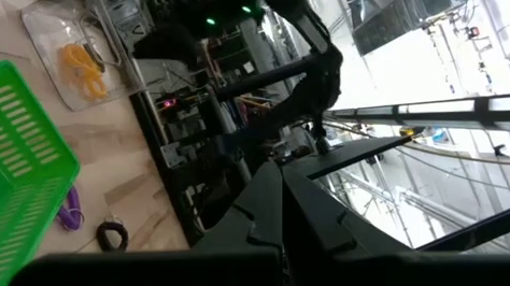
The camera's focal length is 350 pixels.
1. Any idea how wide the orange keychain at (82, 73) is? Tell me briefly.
The width of the orange keychain at (82, 73) is 4.8 cm.
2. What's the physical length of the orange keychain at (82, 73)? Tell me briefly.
A ruler laid along the orange keychain at (82, 73) would read about 9.4 cm.
